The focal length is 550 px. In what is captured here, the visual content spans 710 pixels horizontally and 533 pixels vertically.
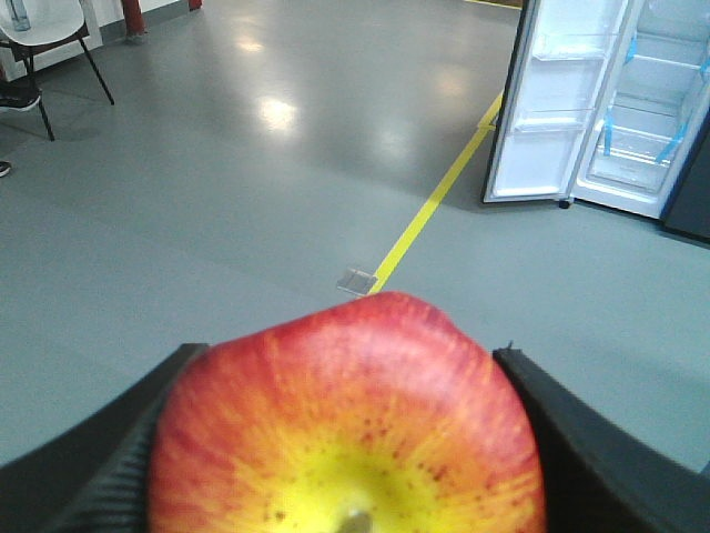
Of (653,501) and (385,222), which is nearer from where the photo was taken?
(653,501)

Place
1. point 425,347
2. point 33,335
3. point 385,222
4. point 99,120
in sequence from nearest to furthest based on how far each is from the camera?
point 425,347
point 33,335
point 385,222
point 99,120

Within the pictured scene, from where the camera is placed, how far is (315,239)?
2091 millimetres

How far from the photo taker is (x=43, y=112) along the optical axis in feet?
8.641

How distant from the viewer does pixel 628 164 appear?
2.222 m

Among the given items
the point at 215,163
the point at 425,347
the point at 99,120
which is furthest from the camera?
the point at 99,120

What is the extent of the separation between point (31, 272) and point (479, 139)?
2053mm

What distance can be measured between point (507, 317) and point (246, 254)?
942mm

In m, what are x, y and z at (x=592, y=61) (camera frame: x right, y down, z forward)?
(0.825, -0.645, 1.892)

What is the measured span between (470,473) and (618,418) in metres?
1.643

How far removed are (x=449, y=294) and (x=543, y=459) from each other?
181.2 centimetres

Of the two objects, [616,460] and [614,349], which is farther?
[614,349]

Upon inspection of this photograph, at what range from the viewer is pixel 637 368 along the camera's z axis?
1.648 metres

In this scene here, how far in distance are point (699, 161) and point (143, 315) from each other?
199.5 cm

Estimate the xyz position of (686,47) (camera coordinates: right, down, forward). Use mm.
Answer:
(1353, -820, 2232)

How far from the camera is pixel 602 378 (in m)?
1.615

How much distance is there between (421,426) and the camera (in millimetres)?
86

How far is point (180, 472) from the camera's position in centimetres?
8.3

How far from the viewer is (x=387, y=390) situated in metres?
0.087

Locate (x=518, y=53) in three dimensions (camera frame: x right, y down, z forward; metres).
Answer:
(0.561, -0.661, 1.860)

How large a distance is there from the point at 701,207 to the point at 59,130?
2.845m

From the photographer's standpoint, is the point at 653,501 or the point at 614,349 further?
the point at 614,349

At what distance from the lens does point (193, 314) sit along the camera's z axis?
176.6 cm
